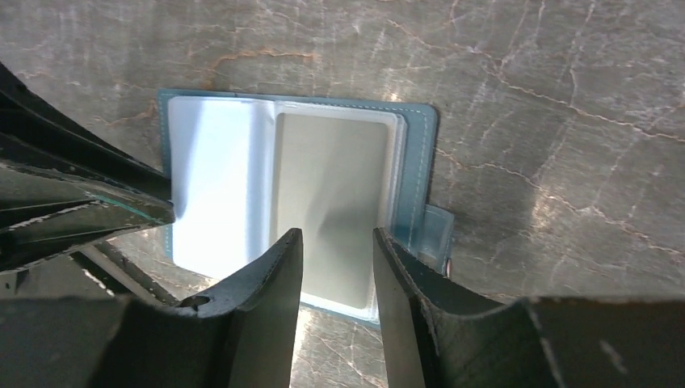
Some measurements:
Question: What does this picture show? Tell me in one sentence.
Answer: An open blue wallet with clear plastic sleeves lies on a grey, veined, marble-like surface, with dark gripper fingers reaching in from the bottom edge.

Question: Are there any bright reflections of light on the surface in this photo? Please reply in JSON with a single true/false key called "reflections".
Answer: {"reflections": true}

Question: What is the distance between point (x=489, y=34) and the point at (x=328, y=178), measured point to point (m)?
Answer: 0.087

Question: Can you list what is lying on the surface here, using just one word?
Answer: Wallet

